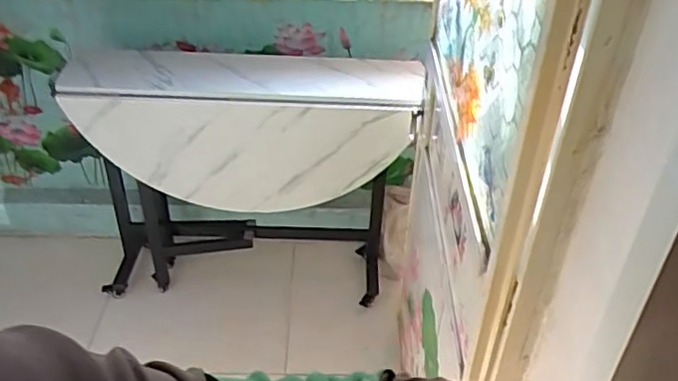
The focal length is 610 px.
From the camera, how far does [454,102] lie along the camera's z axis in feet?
3.403

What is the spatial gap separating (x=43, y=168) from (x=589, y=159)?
6.350 feet

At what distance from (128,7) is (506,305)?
1301 millimetres

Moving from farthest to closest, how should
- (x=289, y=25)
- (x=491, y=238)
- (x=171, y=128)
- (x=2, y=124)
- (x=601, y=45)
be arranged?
(x=2, y=124)
(x=289, y=25)
(x=171, y=128)
(x=491, y=238)
(x=601, y=45)

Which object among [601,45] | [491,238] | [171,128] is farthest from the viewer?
[171,128]

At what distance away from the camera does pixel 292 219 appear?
2.113m

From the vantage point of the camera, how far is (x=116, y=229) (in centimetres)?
207.6

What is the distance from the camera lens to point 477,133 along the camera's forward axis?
0.862 meters

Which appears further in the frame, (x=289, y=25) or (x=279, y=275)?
(x=279, y=275)

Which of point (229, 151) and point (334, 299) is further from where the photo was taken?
point (334, 299)

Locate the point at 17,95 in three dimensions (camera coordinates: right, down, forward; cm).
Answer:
(-97.6, -28.9, 185.1)

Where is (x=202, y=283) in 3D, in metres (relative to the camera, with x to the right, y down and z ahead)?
(-0.470, 0.322, 2.105)

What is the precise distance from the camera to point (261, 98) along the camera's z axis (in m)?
1.508

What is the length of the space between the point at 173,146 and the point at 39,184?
79.3 cm

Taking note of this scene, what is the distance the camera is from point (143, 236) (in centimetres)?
199.9

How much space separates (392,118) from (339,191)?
268 mm

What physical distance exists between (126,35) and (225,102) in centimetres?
44.8

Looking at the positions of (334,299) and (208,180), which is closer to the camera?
(208,180)

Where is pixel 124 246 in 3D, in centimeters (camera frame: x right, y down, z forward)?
(-72.1, 18.9, 204.8)

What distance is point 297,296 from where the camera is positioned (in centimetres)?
213.8

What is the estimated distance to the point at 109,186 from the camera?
79.57 inches

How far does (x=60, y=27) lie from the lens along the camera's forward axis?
168.1 centimetres

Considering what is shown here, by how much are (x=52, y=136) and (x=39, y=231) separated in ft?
1.187
